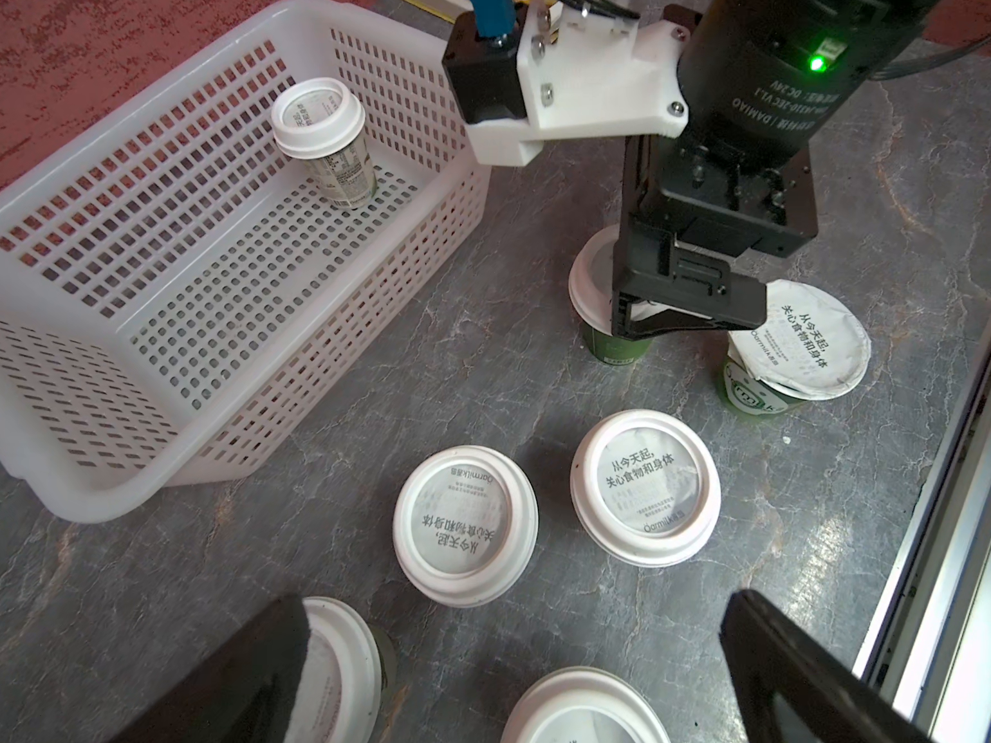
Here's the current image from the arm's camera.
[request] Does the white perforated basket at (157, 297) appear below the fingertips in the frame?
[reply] no
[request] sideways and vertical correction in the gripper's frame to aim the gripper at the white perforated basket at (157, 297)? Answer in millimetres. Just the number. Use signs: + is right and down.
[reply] -310, 30
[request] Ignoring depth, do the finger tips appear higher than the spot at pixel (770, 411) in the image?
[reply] no
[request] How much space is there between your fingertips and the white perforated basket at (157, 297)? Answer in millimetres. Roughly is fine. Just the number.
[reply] 430
